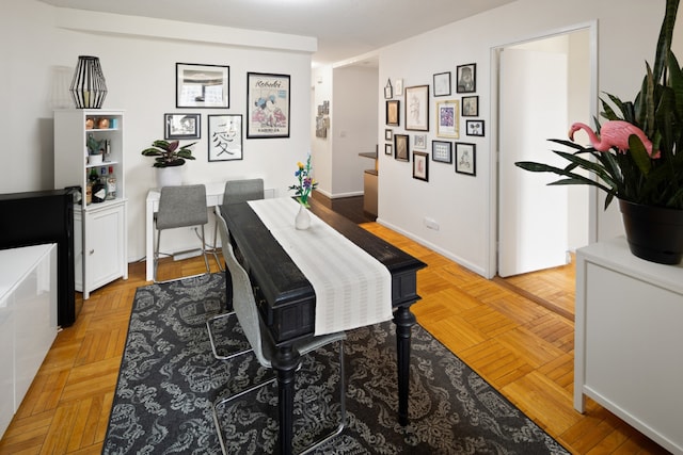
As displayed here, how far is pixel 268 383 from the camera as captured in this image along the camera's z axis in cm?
207

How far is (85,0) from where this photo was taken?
3125 millimetres

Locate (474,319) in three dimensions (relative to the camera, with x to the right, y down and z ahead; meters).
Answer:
(1.03, 0.71, 2.84)

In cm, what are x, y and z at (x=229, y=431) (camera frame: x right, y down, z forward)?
(-54, 99, 177)

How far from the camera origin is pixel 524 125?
345 cm

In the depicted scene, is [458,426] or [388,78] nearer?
[458,426]

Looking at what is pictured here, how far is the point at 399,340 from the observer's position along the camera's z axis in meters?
1.73

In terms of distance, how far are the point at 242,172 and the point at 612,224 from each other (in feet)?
12.0

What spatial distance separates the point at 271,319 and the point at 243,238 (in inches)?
29.9

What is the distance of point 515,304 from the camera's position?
3.09 metres

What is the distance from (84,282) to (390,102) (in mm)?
3994

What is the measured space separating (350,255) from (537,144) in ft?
8.71

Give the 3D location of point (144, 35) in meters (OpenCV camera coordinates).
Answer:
(-1.95, -1.90, 3.62)

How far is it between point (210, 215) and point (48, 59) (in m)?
2.01

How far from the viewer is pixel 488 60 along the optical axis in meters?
3.37

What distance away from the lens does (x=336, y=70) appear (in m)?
6.60

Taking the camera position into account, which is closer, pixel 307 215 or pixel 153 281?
pixel 307 215

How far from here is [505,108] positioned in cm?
336

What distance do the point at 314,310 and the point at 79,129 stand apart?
2.72m

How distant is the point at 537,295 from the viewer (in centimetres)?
325

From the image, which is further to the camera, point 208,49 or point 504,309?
point 208,49

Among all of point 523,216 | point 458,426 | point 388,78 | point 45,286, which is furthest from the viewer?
point 388,78

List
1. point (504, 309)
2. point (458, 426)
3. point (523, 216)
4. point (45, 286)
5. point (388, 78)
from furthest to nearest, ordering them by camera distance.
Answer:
point (388, 78) > point (523, 216) > point (504, 309) > point (45, 286) > point (458, 426)
